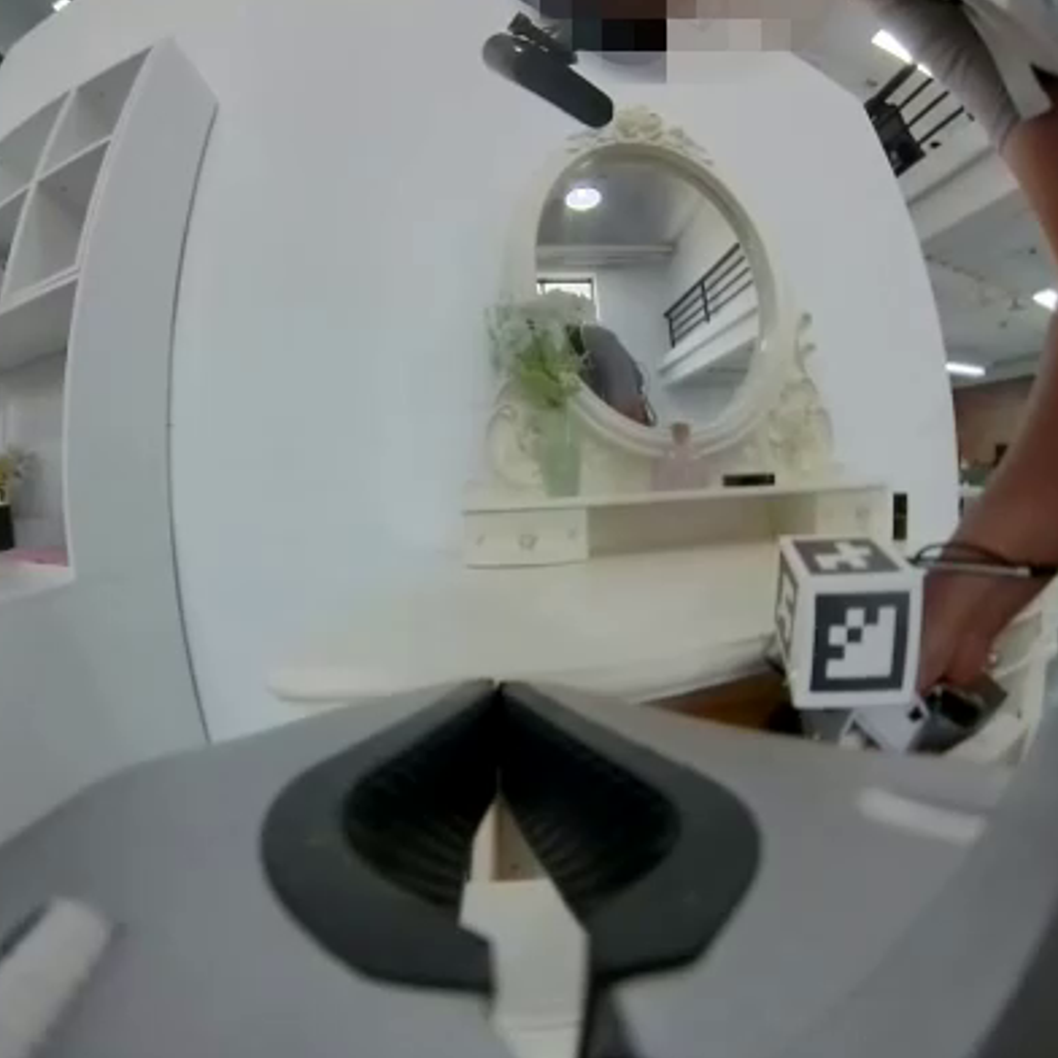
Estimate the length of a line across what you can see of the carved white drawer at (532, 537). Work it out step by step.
Real span ≈ 16.9 cm
Opposite edges: (465, 537), (587, 537)
Apparent span = 587 - 465 = 122 px
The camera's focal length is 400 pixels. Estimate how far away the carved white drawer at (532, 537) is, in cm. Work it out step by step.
Distance = focal length · real span / apparent span = 400 · 16.9 / 122 = 55.4 cm
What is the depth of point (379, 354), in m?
0.707
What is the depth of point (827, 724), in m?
0.161
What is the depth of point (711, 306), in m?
0.704
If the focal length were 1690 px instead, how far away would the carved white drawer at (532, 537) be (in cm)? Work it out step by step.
Distance = focal length · real span / apparent span = 1690 · 16.9 / 122 = 234.1 cm
